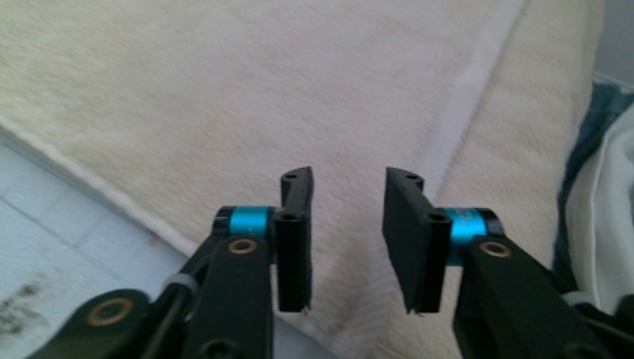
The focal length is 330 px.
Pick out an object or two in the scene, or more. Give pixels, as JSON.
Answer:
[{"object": "woven band", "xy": [467, 83]}]

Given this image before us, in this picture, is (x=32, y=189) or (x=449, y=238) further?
(x=32, y=189)

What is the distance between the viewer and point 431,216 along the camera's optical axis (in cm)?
7.6

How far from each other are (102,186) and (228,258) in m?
0.119

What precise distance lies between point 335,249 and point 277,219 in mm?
72

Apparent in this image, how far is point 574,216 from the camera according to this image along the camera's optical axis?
22.6 centimetres

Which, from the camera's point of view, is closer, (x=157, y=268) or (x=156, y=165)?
(x=157, y=268)

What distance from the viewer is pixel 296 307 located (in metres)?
0.080

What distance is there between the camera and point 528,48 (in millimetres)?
212

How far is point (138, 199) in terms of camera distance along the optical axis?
149 mm

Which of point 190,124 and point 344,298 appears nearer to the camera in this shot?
point 344,298

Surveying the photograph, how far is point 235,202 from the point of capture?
15.0cm

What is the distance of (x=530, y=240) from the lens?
14.8 centimetres

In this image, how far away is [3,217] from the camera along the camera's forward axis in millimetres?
142

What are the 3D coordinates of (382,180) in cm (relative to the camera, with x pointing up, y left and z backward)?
(0.0, -3.2, -15.9)

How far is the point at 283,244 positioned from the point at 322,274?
6.7 cm

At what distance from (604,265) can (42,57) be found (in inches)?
14.18

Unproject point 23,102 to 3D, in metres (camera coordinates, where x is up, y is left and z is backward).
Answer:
(0.041, 0.158, -0.173)
